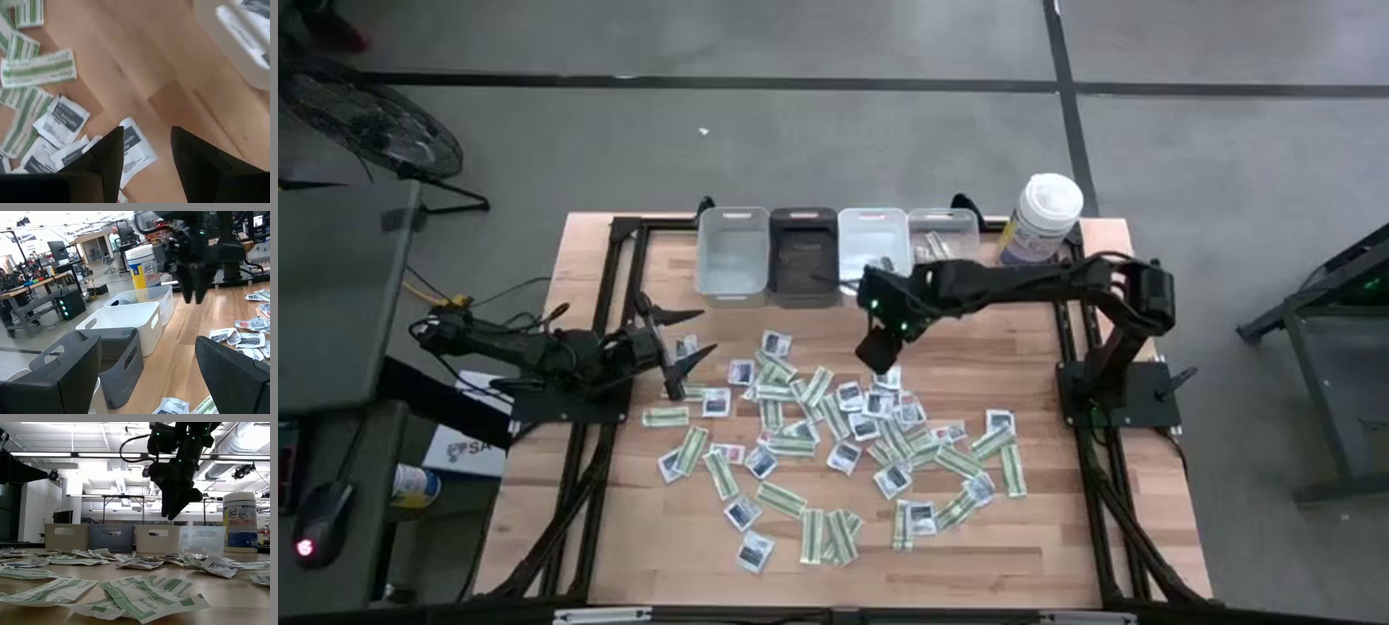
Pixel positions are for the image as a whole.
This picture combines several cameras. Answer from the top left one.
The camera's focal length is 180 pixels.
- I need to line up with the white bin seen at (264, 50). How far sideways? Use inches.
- Taken left-right from the claw, the white bin seen at (264, 50) is located 2.7 inches to the right.
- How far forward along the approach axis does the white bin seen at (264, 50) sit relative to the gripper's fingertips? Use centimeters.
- For the fingertips to be even with the white bin seen at (264, 50), the arm must advance 1.9 centimeters.
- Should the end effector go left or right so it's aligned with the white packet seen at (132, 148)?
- The side of the gripper that the white packet seen at (132, 148) is on is the left.
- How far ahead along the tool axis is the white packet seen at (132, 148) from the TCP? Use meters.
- The fingertips would draw even with the white packet seen at (132, 148) after a forward move of 0.073 meters.
